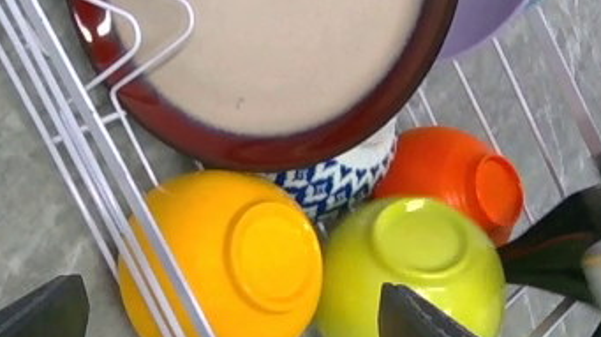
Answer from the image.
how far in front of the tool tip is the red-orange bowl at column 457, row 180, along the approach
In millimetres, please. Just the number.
212

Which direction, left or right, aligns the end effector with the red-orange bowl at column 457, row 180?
right

